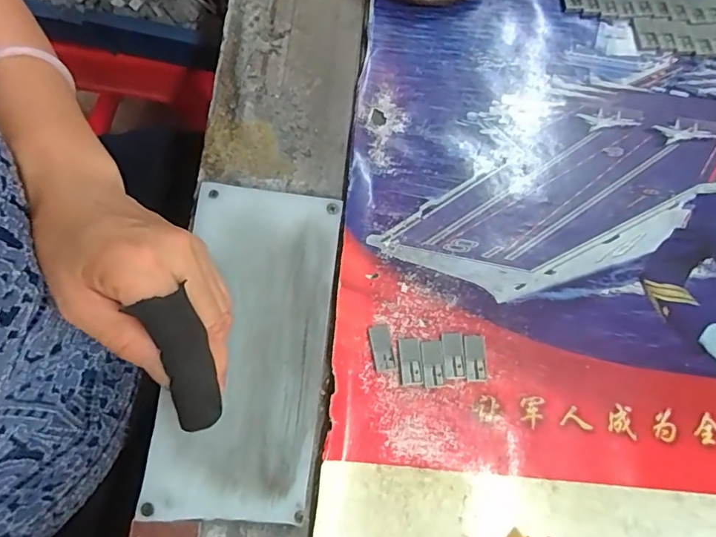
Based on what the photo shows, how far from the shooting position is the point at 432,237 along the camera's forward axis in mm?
336

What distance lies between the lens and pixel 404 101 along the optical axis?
0.361 meters

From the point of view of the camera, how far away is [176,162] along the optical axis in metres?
0.492

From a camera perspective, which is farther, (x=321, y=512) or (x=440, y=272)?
(x=440, y=272)

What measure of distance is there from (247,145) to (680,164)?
1.013 feet

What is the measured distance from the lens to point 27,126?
0.261 meters

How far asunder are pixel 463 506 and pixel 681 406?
5.94 inches

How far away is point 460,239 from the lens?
33.6 cm

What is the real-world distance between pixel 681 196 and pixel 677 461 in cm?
17.7

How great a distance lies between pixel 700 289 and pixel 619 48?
19.0 cm

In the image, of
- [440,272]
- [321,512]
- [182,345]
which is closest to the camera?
[182,345]

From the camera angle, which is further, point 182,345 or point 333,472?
point 333,472

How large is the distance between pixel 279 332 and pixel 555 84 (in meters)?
0.272

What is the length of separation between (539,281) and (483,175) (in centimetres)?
8.2

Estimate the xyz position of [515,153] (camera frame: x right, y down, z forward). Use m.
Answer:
(0.111, -0.081, 0.353)

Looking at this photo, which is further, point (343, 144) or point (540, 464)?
point (343, 144)

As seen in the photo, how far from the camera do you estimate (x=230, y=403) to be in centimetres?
29.6

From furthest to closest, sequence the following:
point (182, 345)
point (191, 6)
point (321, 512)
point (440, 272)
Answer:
point (191, 6) → point (440, 272) → point (321, 512) → point (182, 345)

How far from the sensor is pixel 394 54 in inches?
14.53

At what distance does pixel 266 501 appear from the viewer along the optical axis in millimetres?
282

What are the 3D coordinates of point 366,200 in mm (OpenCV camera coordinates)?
(5, -46, 337)

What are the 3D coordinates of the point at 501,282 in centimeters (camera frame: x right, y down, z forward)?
(9.4, 0.9, 33.0)

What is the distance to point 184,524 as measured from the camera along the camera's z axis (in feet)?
0.919
